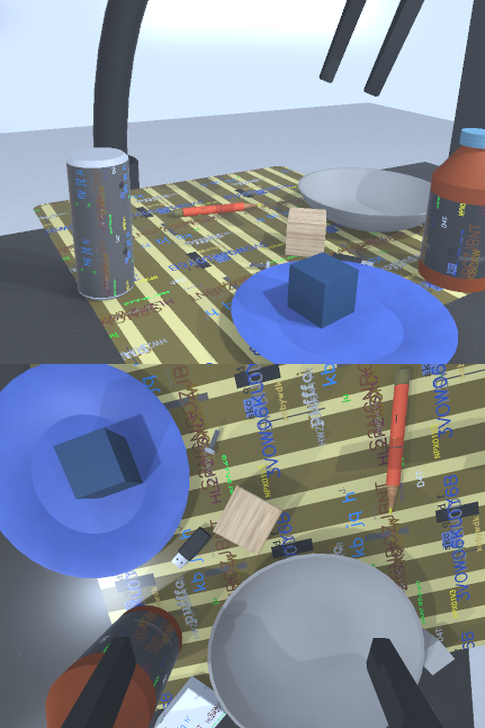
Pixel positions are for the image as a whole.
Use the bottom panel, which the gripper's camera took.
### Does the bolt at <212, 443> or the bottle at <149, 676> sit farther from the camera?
The bolt, I'd say.

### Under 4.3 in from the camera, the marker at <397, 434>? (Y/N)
N.

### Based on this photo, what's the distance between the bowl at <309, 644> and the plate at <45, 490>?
Straight line: 11.5 in.

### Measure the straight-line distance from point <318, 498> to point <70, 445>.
Straight line: 8.3 in.

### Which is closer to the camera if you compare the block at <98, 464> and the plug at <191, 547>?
The block.

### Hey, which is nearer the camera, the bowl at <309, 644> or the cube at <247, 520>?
The cube is closest.

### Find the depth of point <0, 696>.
I'd estimate 12.7 in.

